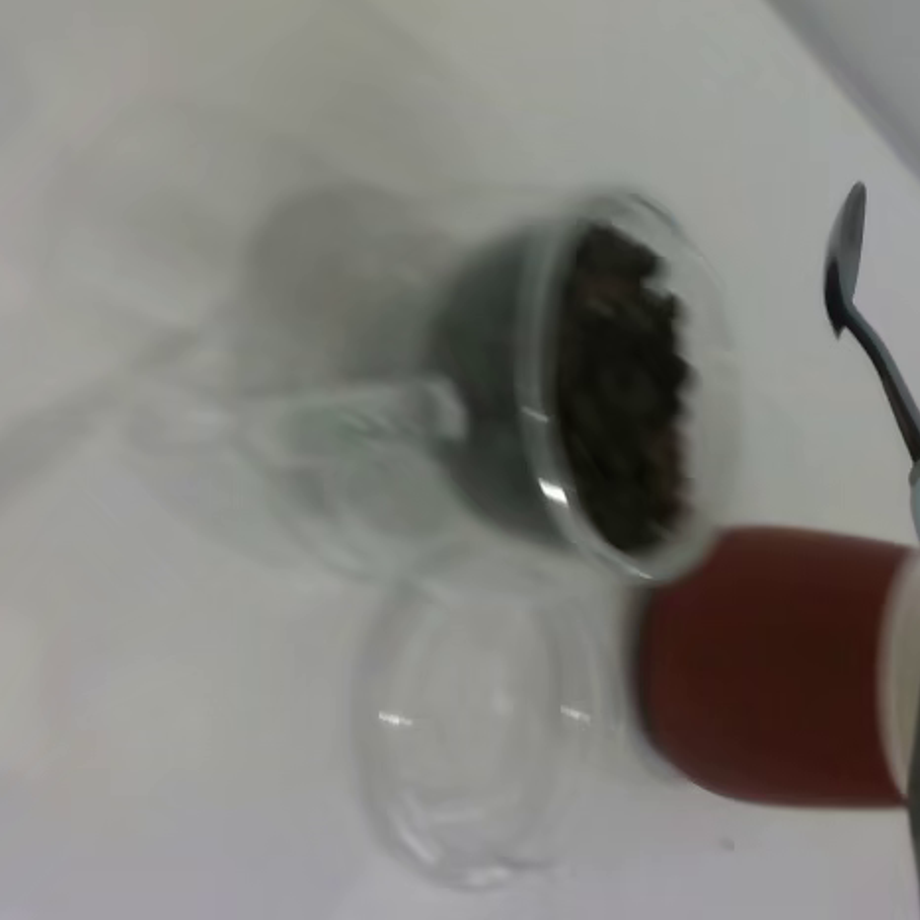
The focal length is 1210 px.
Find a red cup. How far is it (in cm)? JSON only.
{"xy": [780, 658], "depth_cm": 36.0}
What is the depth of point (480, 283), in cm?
25.4
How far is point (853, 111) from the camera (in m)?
0.56
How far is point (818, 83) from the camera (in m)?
0.53
